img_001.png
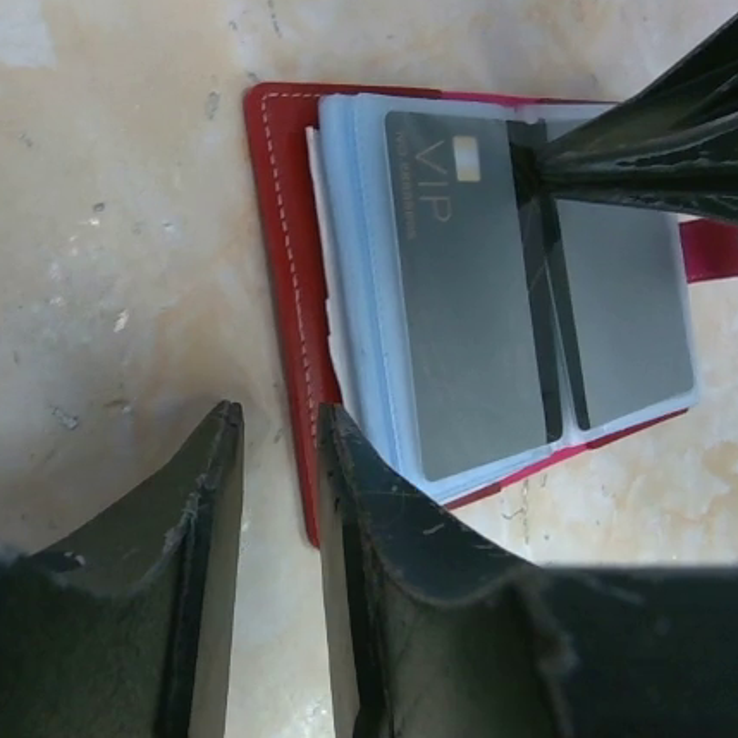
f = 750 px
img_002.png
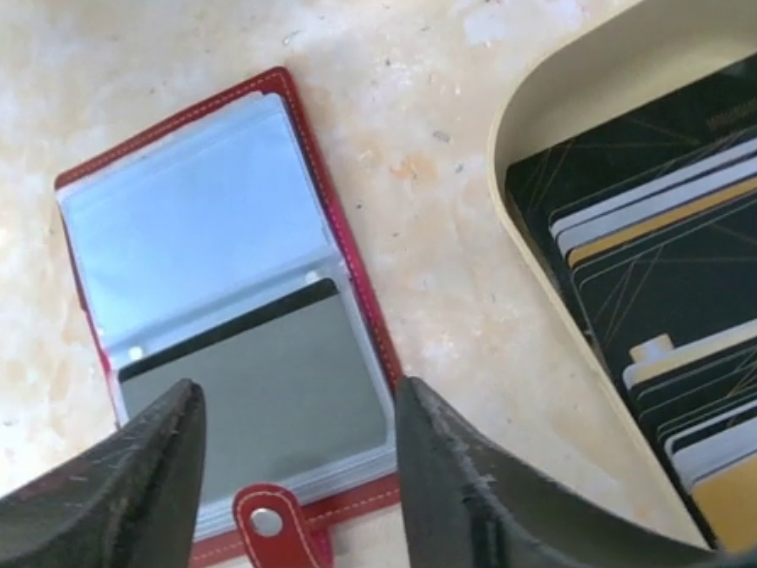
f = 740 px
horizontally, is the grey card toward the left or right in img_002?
Left.
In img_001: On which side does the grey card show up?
Right.
